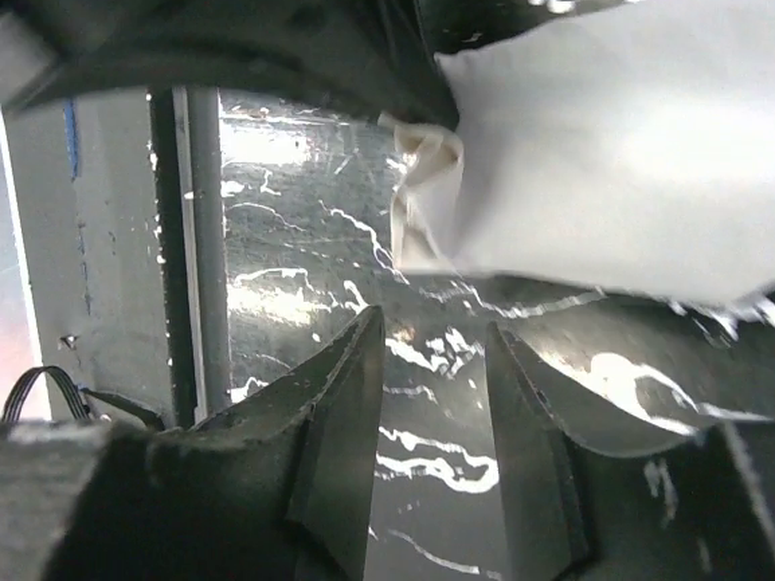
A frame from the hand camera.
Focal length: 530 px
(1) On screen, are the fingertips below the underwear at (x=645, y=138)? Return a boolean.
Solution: True.
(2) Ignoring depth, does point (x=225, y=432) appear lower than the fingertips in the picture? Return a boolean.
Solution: True.
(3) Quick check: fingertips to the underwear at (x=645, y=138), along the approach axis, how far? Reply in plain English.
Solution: The underwear at (x=645, y=138) is 4.6 centimeters ahead.
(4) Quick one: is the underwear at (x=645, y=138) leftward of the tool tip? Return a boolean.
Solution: false
